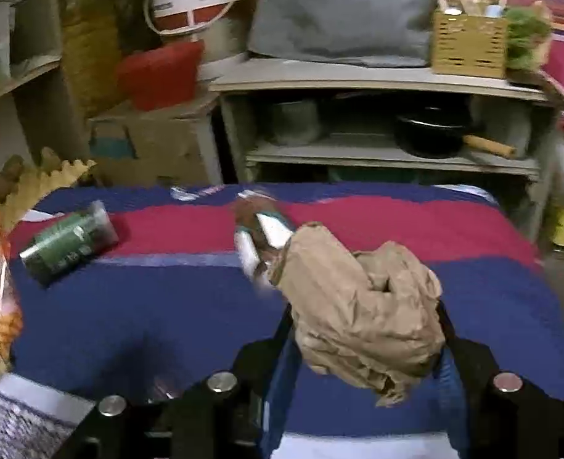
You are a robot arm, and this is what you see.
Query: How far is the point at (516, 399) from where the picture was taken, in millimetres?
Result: 60 mm
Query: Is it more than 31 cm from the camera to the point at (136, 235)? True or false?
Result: true
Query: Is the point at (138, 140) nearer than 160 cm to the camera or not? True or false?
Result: true
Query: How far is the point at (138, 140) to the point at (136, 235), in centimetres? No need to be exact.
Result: 42 cm
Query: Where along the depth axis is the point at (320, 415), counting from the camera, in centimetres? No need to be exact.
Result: 25 cm
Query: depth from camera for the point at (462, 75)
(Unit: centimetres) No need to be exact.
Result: 66 cm
